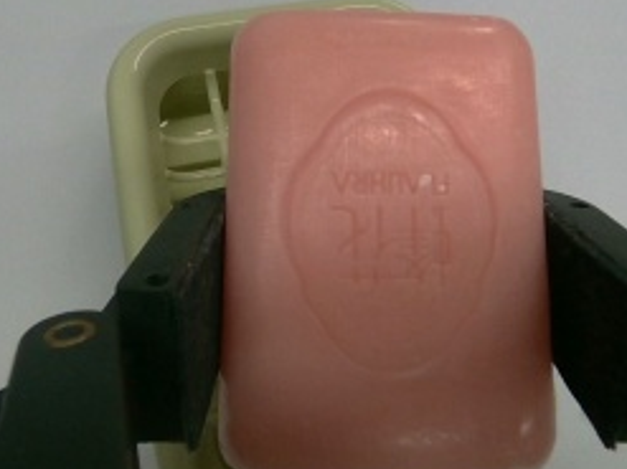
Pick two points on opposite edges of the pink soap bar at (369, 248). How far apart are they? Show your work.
True size ≈ 4.9 cm
Edges: (227, 248), (544, 248)
Size in pixels = 544 − 227 = 317 px
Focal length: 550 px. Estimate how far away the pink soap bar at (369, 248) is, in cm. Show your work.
Depth = focal length × true size ÷ size in pixels = 550 × 4.9 ÷ 317 = 8.5 cm
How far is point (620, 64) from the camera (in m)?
0.18
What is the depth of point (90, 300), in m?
0.14
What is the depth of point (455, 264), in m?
0.08
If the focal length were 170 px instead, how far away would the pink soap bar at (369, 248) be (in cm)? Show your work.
Depth = focal length × true size ÷ size in pixels = 170 × 4.9 ÷ 317 = 2.6 cm
